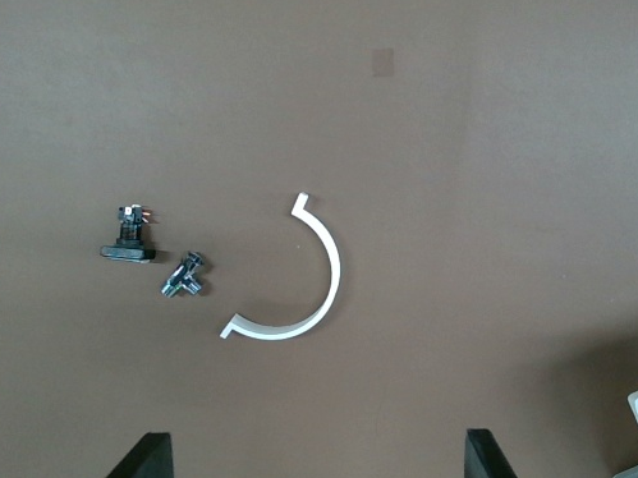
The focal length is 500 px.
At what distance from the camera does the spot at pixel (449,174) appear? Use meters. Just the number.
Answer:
0.552
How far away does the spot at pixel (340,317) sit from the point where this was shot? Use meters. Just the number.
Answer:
0.591
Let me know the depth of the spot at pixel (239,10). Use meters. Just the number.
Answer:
0.555
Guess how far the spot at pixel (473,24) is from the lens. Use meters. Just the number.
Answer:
0.526
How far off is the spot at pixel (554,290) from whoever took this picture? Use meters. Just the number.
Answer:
0.556
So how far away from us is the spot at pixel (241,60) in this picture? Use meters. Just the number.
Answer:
0.562
